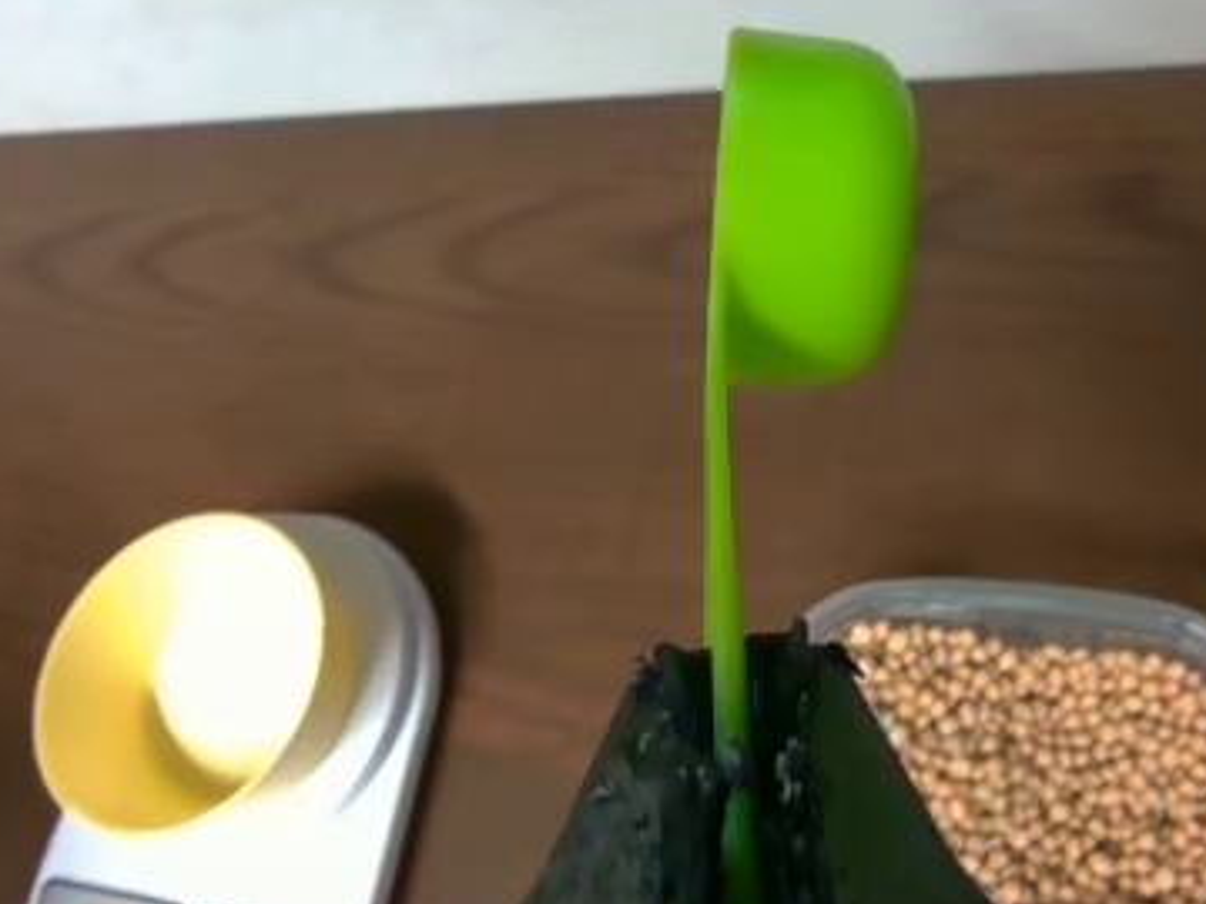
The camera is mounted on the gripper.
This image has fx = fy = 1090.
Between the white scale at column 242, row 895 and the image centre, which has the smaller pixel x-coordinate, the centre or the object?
The object.
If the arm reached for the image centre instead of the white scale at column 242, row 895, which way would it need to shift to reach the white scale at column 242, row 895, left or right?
Left.
